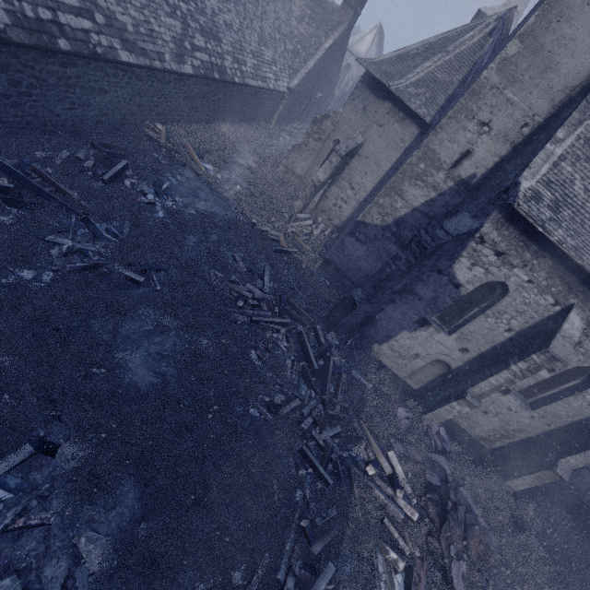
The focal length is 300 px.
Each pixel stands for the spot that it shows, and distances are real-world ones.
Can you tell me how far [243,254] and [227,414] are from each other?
6255 millimetres

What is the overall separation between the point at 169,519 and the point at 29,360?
3.97 meters

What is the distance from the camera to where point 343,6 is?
23.8m

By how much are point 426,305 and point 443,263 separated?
1706 millimetres

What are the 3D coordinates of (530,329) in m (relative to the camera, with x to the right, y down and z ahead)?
(7.77, 1.14, 9.73)

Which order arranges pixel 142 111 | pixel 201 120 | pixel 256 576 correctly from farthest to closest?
pixel 201 120 > pixel 142 111 > pixel 256 576

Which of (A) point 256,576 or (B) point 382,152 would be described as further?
(B) point 382,152

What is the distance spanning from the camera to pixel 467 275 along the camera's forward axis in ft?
31.6

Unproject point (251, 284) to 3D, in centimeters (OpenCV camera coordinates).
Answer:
(-159, -38, 1069)

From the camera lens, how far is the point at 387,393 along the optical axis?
36.6 ft

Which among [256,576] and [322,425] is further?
[322,425]

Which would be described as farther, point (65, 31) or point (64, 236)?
point (65, 31)

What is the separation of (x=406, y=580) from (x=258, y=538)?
166 inches

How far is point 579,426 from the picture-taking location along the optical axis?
1070 cm

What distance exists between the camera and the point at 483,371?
10.2 meters

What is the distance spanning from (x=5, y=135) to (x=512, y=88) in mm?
15391

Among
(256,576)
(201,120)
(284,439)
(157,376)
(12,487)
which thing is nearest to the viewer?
(12,487)

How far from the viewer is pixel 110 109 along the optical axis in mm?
11273

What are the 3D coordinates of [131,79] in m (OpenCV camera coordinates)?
(-6.20, -8.16, 11.18)

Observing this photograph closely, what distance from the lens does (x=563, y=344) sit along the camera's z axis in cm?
877

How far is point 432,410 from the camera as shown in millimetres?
11031

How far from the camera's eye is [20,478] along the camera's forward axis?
15.8 ft

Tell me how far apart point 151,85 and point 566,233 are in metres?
15.5
